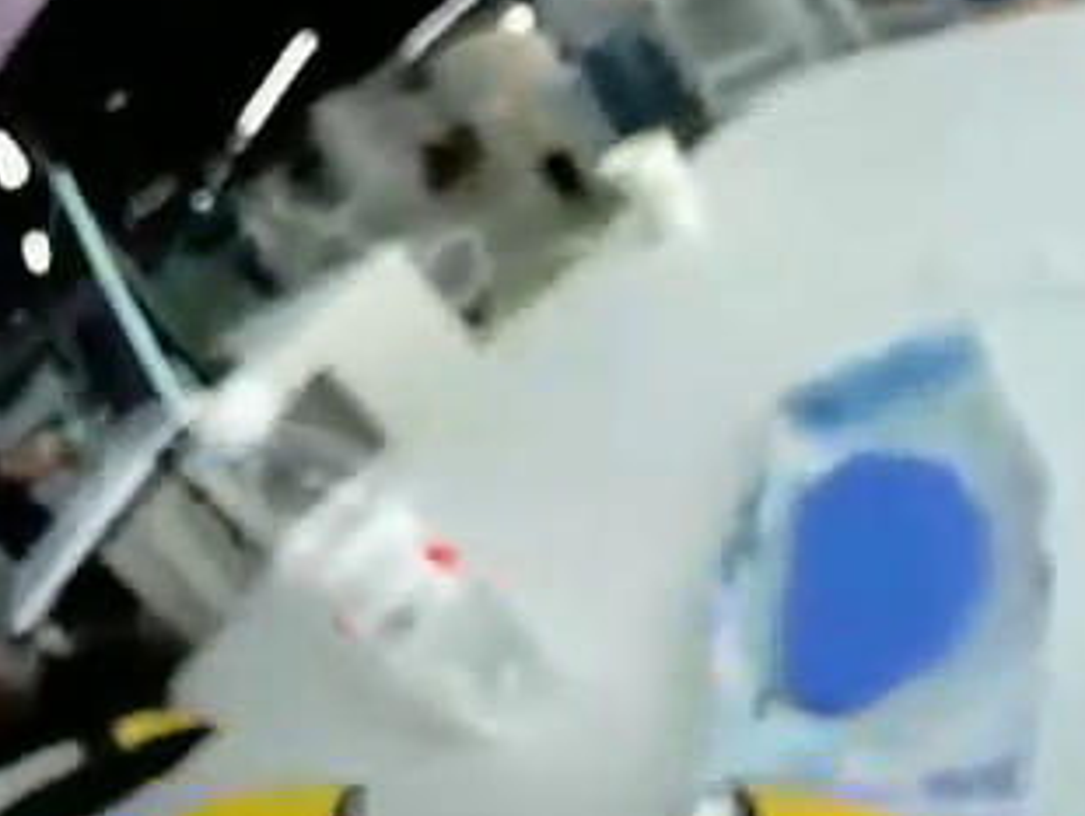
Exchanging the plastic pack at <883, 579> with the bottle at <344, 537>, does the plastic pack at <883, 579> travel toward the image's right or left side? left
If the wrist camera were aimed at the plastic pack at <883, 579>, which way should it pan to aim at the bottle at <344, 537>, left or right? left
